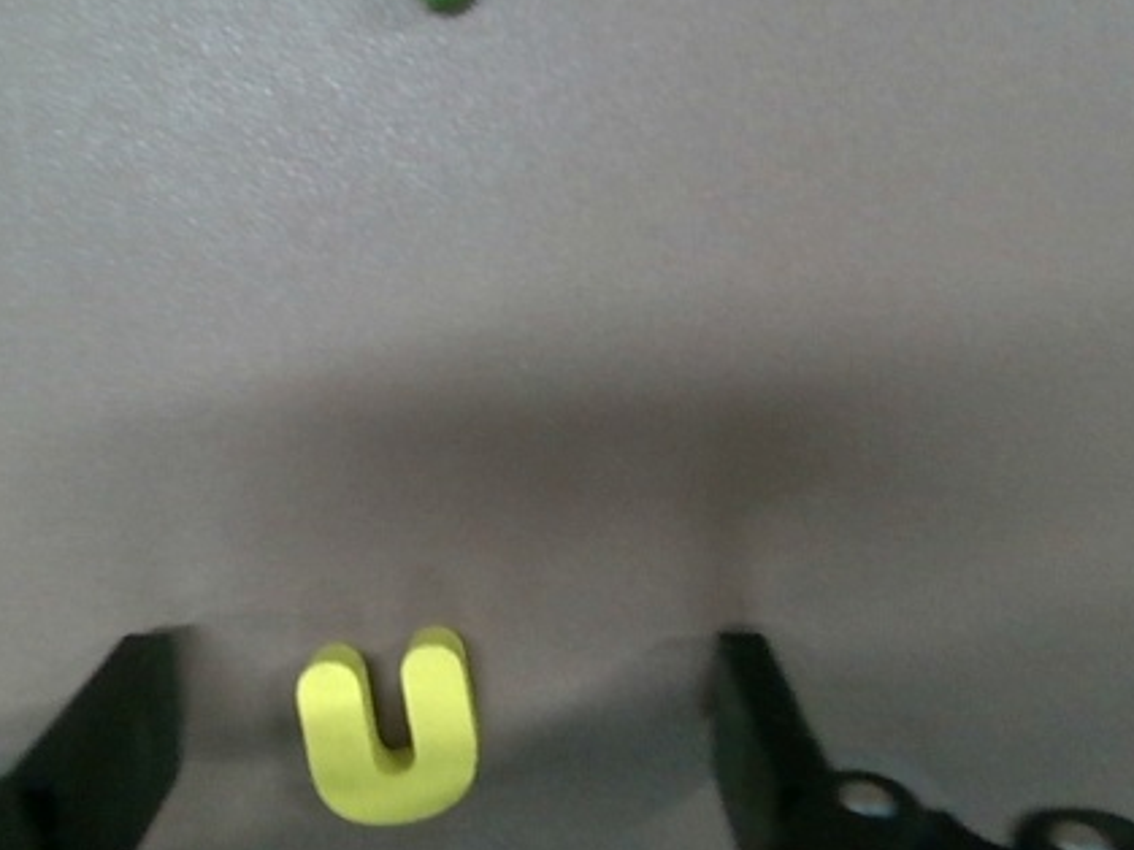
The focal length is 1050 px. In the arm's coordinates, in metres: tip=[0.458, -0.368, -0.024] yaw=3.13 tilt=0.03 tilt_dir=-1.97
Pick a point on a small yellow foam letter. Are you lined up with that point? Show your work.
Small yellow foam letter: at (369, 780)
Where the gripper would land: (446, 668)
Offset right in the image ~ -0.010 m
Offset up in the image ~ -0.007 m
Image right, in the arm's axes = (cos(yaw), sin(yaw)) = (cos(3.13), sin(3.13)) = (-1.000, 0.012)
Image up, in the arm's axes = (-sin(yaw), cos(yaw)) = (-0.012, -1.000)
Move = offset right * image right + offset up * image up = -0.010 * (-1.000, 0.012) + (-0.007) * (-0.012, -1.000) = (0.010, 0.007) m
Goal = tip + move = (0.458, -0.368) + (0.010, 0.007) = (0.468, -0.361) m
Length of the move = sqrt(0.010**2 + 0.007**2) = 0.012 m
Lined up (within 0.02 m)? 0.012 < 0.02, so yes
